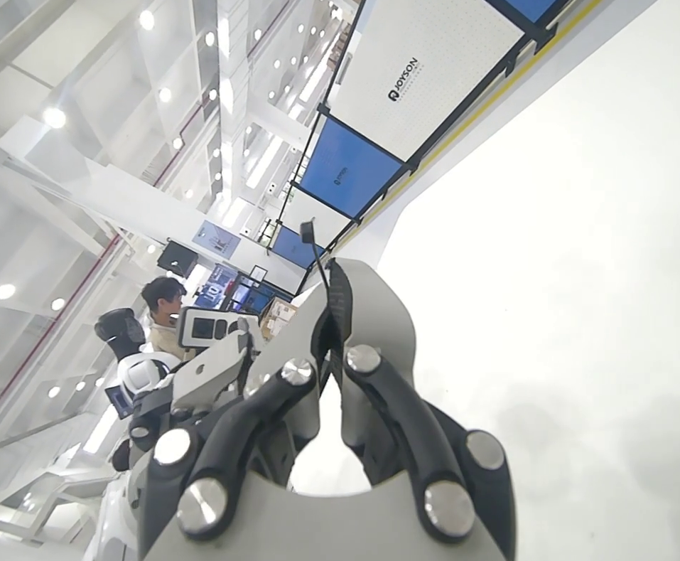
> Does the spot at pixel [483, 197] appear closer to the camera than the spot at pixel [195, 119] in this picture? Write 1 for yes and 0 for no.
1
> Does the spot at pixel [145, 75] appear closer to the camera than the spot at pixel [130, 6] in this picture? Write 1 for yes and 0 for no.
0
> Does the spot at pixel [129, 126] appear closer to the camera than the spot at pixel [355, 94] in this picture? Write 1 for yes and 0 for no.
0
> Camera-to-spot at pixel [185, 1] range? (Unit: metres) Round it.
4.5
> I'm wondering how far the spot at pixel [145, 75] is from the spot at pixel [195, 119]. (Unit: metres) Round it.
1.2
